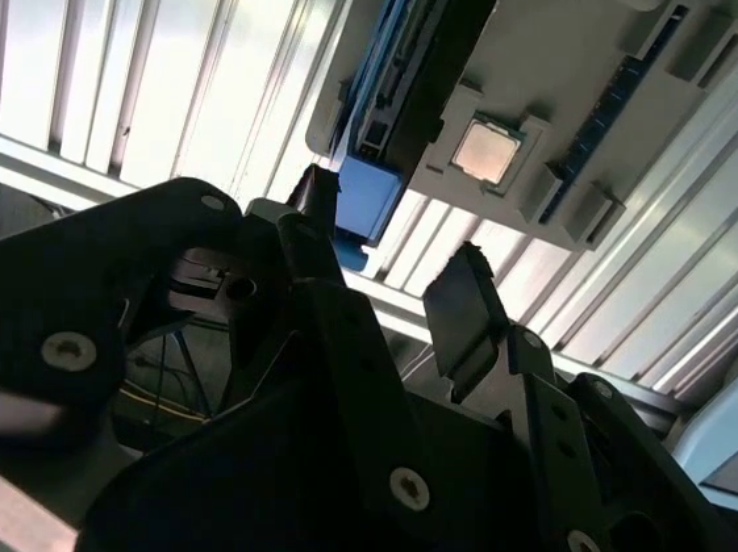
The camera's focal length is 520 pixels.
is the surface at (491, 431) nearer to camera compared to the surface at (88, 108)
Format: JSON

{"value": true}

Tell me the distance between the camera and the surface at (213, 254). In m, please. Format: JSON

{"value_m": 0.096}

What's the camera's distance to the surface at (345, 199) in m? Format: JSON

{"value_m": 0.183}

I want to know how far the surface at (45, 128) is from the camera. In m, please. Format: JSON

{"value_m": 0.330}

